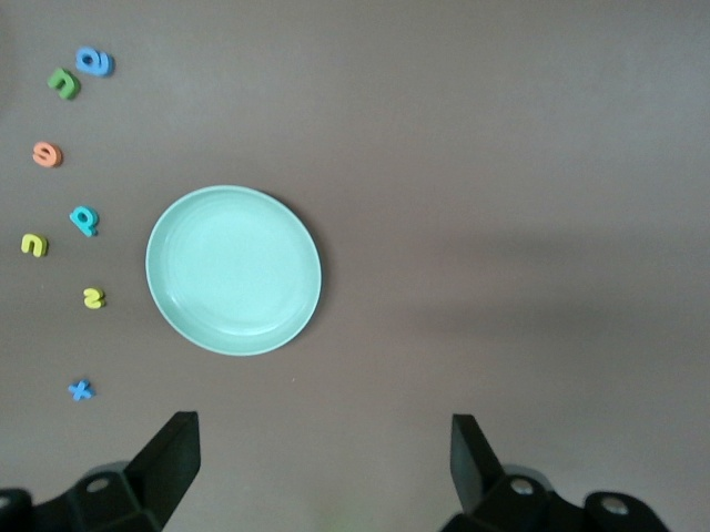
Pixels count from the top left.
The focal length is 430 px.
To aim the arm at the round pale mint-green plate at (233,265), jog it 13 centimeters left and 2 centimeters up.
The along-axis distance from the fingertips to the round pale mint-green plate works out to 34 centimeters.
